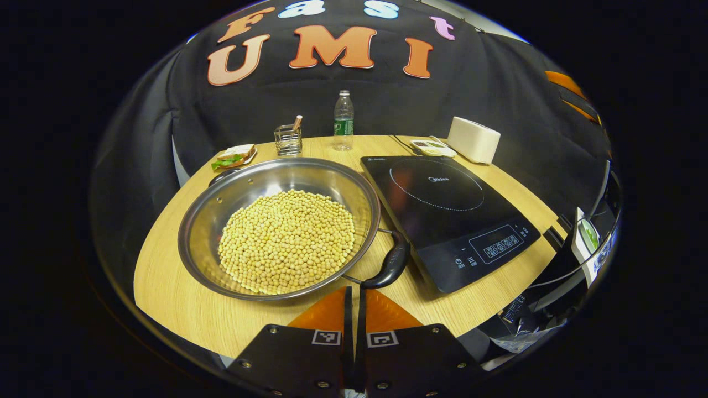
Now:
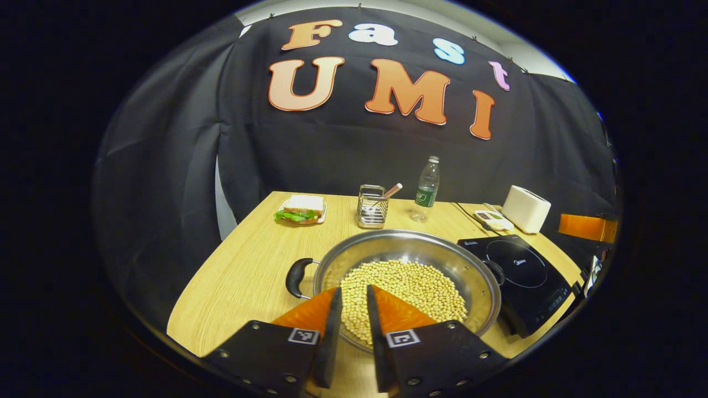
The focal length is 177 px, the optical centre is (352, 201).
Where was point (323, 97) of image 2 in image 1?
[251, 67]
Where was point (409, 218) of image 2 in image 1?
[332, 148]
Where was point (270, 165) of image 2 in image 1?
[218, 132]
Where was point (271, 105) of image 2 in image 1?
[211, 84]
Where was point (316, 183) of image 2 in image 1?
[257, 139]
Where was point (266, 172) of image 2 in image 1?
[216, 139]
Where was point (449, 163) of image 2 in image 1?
[385, 101]
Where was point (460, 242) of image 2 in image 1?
[362, 159]
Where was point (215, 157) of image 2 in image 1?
[171, 138]
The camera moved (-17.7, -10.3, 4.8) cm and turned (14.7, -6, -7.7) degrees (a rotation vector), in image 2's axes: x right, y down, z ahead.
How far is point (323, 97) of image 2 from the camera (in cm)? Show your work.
Match in image 1: (251, 67)
Lens distortion: too large to triangulate
Depth ≈ 59.4 cm
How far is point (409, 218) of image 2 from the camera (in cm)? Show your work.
Match in image 1: (332, 148)
Lens distortion: too large to triangulate
Depth ≈ 56.8 cm
